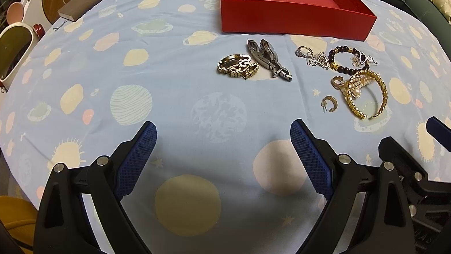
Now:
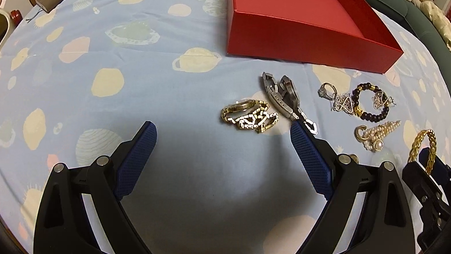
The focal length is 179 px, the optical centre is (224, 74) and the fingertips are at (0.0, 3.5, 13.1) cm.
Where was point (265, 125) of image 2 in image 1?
[248, 71]
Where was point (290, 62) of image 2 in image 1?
[272, 34]
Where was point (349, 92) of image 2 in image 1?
[324, 52]
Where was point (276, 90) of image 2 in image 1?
[257, 50]
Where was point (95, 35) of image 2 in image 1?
[123, 31]
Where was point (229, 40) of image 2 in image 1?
[221, 21]
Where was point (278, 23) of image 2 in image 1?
[259, 3]
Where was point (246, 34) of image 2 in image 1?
[234, 16]
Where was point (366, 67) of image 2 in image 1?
[344, 35]
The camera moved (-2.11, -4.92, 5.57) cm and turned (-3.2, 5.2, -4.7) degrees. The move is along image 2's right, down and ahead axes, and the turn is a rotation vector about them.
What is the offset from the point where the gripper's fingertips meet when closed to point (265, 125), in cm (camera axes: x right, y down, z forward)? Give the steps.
In image 1: (248, 71)
Lens distortion: small
Without the rotation = (248, 71) rotated by (3.2, -5.2, 4.7) degrees = (232, 62)
Shift in y = 62 - 125 = -63 px
Pixels from centre = 62 - 74 = -12 px
Depth = (focal length * move down - pixels from centre * move ahead) / shift = (179 * (-4.92) - (-12) * 5.57) / (-63) = (-880.68 - (-66.84)) / (-63) = -813.84 / (-63) = 12.9 cm
Right of the camera ≈ 3.1 cm
Down from the camera ≈ 3.8 cm
Offset = (right, down, depth) - fingertips = (3.1, 3.8, 12.9) - (0.0, 3.5, 13.1) = (3.1, 0.3, -0.2) cm
Would the fingertips close on that exact spot? maybe
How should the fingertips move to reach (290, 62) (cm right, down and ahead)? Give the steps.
In image 1: (272, 34)
Lens distortion: small
Without the rotation = (272, 34) rotated by (3.2, -5.2, 4.7) degrees = (259, 28)
Shift in y = 28 - 62 = -34 px
Pixels from centre = 28 - 74 = -46 px
Depth = (focal length * move down - pixels from centre * move ahead) / shift = (179 * (-4.92) - (-46) * 5.57) / (-34) = (-880.68 - (-256.22)) / (-34) = -624.46 / (-34) = 18.4 cm
Right of the camera ≈ 7.2 cm
Down from the camera ≈ -1.3 cm
Offset = (right, down, depth) - fingertips = (7.2, -1.3, 18.4) - (0.0, 3.5, 13.1) = (7.2, -4.8, 5.3) cm
Would the fingertips close on that exact spot? no
